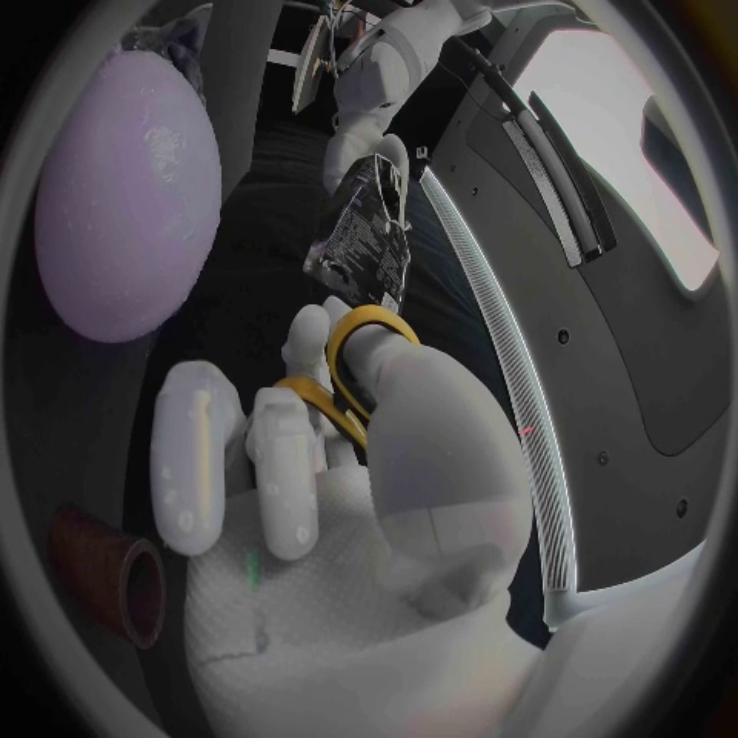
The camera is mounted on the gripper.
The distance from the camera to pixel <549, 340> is 0.983 m.
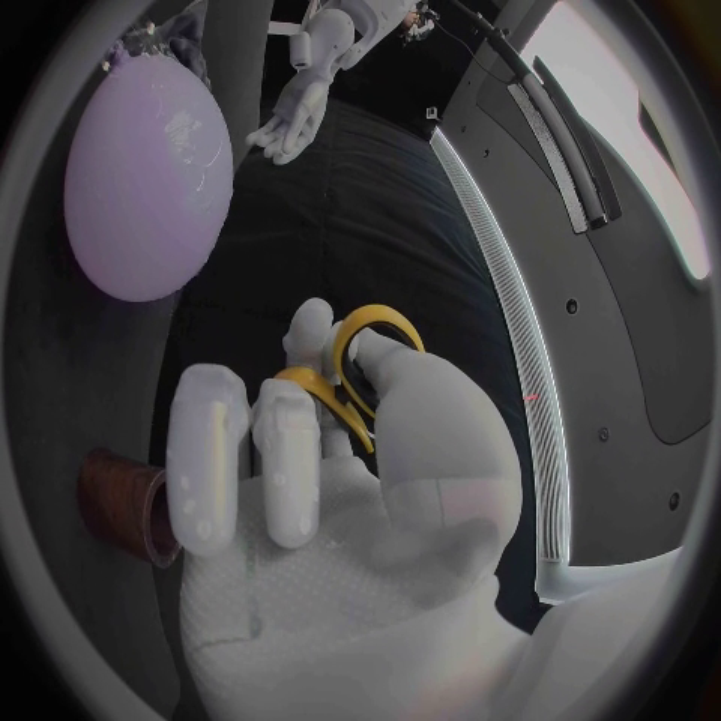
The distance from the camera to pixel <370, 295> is 0.852 m.
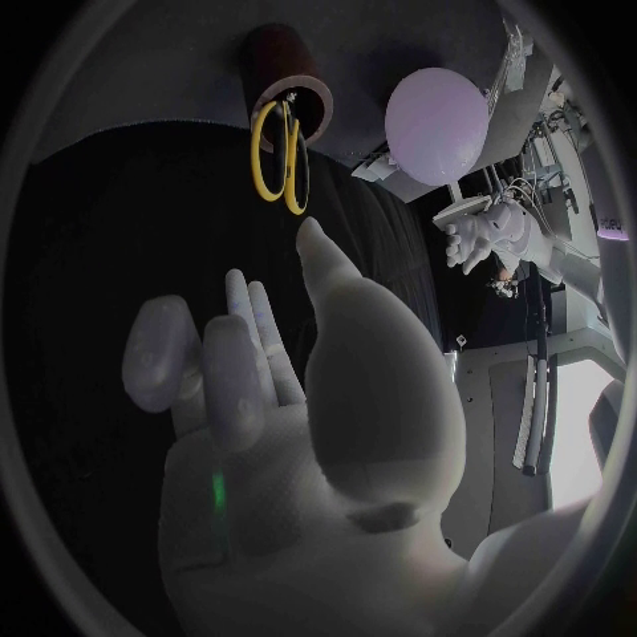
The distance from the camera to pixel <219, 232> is 0.467 m.
